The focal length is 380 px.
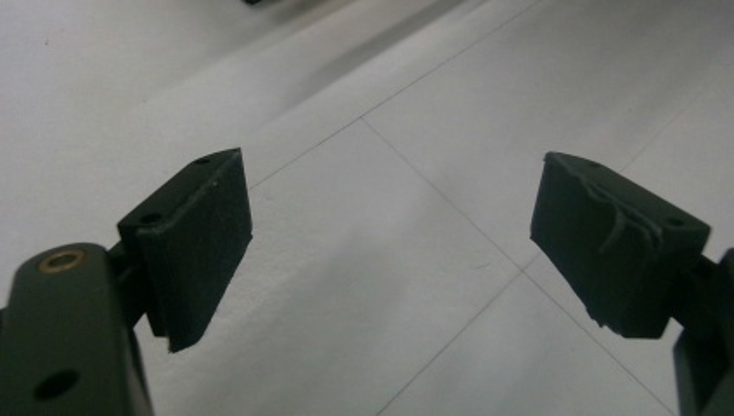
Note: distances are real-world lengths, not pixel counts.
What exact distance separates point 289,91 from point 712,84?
0.203 meters

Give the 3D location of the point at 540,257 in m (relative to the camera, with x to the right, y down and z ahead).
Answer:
(0.065, 0.018, 0.140)

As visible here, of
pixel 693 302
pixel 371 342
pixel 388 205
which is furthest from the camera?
pixel 388 205

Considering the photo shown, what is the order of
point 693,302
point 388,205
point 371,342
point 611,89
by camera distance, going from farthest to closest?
point 611,89
point 388,205
point 371,342
point 693,302

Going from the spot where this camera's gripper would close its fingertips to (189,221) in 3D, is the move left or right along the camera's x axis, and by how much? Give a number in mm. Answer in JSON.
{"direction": "left", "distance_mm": 39}

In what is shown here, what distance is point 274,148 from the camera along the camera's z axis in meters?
0.159

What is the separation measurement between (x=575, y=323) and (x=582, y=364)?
0.044 ft

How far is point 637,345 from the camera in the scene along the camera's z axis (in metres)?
0.126

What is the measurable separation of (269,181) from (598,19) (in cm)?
19.4

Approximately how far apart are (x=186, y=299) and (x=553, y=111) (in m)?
0.168

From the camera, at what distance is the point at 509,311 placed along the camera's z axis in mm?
130

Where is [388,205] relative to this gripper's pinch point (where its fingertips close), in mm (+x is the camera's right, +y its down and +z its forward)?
(4, 4, 40)

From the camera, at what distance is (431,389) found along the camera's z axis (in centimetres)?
11.8

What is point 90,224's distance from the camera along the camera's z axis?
0.141 metres

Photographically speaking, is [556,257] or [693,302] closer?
[693,302]

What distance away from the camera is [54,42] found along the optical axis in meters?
0.184

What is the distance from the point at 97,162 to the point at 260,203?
0.071 meters

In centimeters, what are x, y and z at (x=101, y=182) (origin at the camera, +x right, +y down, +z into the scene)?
(-10.6, -1.0, 14.9)

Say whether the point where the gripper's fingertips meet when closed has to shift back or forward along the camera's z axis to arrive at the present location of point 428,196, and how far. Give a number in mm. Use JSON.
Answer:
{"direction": "forward", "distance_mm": 42}

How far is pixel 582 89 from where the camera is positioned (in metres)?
0.179

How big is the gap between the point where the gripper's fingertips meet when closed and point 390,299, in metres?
0.043

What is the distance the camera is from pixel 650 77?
0.600 ft

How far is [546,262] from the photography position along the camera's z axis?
0.139 meters

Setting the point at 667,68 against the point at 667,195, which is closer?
the point at 667,195

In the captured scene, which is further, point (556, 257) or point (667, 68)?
point (667, 68)

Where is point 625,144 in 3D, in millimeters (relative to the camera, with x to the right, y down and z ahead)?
(114, -28, 164)

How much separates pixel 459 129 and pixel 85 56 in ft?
0.596
